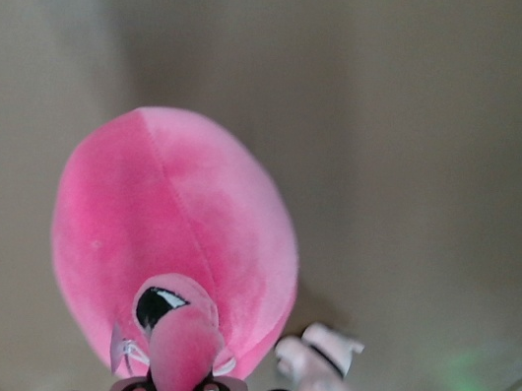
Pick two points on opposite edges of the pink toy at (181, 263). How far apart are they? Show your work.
True size ≈ 15.3 cm
Edge pixels: (92, 134), (253, 367)
Size in the image = √((253 − 92)² + (367 − 134)²) = 283 px
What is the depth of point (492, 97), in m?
0.48
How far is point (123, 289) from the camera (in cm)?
17.7
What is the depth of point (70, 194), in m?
0.20
